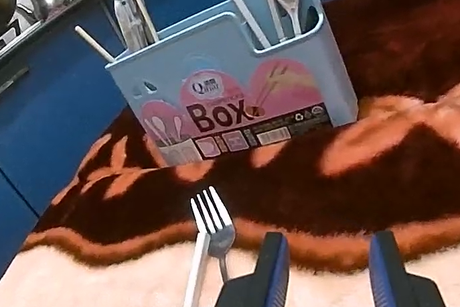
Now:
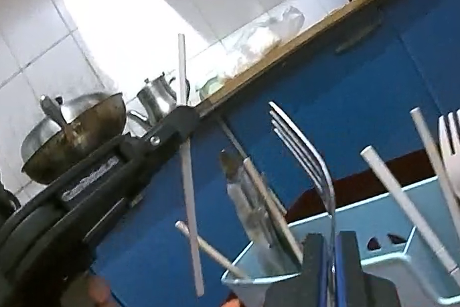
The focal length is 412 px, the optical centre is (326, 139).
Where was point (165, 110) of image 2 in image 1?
[49, 2]
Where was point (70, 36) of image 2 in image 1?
out of view
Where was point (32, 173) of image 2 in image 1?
out of view
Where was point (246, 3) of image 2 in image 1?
out of view
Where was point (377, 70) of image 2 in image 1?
out of view
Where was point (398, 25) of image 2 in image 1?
out of view
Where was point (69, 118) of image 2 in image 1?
out of view
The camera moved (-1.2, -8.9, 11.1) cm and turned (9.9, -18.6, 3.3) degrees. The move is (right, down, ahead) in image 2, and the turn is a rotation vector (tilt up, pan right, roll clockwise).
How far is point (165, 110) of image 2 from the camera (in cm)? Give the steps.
Match in image 1: (49, 2)
Lens distortion: too large to triangulate
Depth ≈ 109.6 cm
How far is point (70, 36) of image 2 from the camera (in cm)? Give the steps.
Match in image 1: out of view, so can't triangulate
Depth ≈ 106.0 cm
